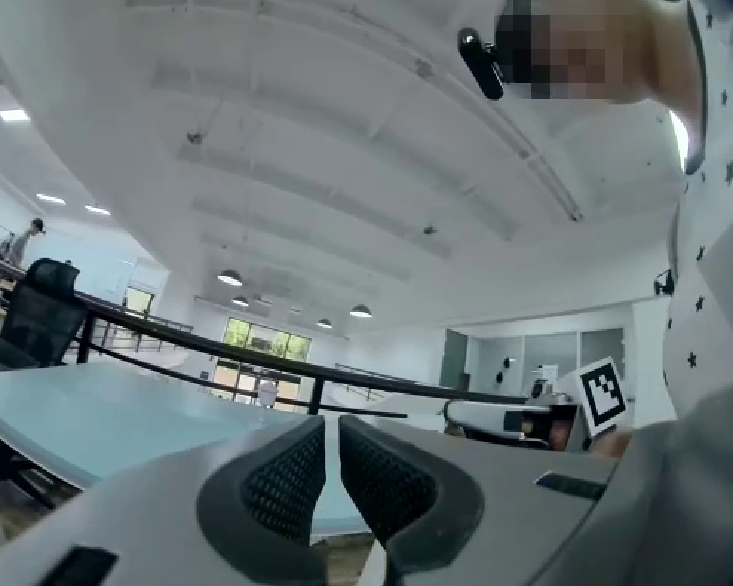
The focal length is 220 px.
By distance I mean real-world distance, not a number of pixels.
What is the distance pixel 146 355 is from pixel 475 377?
7.823m

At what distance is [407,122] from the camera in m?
2.243

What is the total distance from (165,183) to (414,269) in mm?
5437

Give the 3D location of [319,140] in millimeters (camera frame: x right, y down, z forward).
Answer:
(-545, -2010, 2600)

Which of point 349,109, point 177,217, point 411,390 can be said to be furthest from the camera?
point 177,217

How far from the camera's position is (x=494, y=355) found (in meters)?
5.113

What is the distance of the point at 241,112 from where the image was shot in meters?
2.131

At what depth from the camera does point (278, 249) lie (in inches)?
207.64

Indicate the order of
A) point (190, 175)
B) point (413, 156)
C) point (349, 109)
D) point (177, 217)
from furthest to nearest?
1. point (177, 217)
2. point (190, 175)
3. point (413, 156)
4. point (349, 109)

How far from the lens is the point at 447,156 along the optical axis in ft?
8.513

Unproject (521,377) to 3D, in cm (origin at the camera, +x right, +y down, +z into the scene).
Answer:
(348.8, 179.2, 441.6)

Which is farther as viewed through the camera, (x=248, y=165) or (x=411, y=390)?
(x=248, y=165)

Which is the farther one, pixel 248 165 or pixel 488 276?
pixel 488 276

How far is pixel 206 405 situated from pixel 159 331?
526mm

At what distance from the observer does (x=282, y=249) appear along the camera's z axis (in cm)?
525.6

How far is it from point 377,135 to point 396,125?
0.911 ft

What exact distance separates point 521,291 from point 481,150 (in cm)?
237.2

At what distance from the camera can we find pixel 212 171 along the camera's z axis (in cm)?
309.6

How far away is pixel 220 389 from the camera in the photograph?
3.364 ft

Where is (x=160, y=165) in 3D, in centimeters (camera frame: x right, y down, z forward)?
(-311.4, -211.7, 239.7)

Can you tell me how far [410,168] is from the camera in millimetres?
2805

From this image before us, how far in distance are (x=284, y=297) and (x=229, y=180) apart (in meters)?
3.744

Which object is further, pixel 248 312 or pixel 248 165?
pixel 248 312
